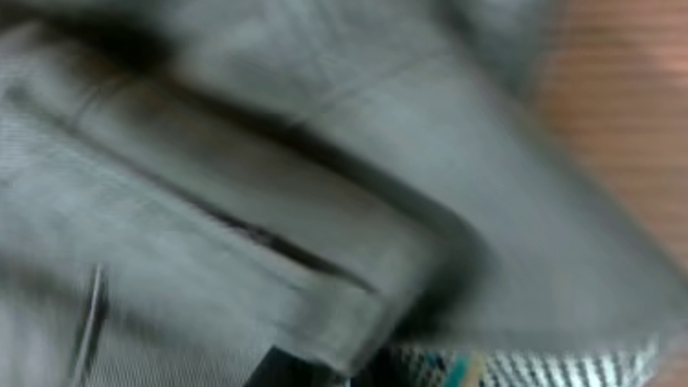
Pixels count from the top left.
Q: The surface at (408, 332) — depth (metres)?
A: Roughly 0.101 meters.
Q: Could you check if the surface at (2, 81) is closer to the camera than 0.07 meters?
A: Nope.
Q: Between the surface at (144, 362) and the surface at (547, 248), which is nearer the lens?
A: The surface at (547, 248).
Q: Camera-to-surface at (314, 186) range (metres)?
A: Roughly 0.102 meters.
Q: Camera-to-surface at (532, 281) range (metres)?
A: Roughly 0.094 meters.
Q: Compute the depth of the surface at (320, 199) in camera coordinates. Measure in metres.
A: Roughly 0.101 meters.
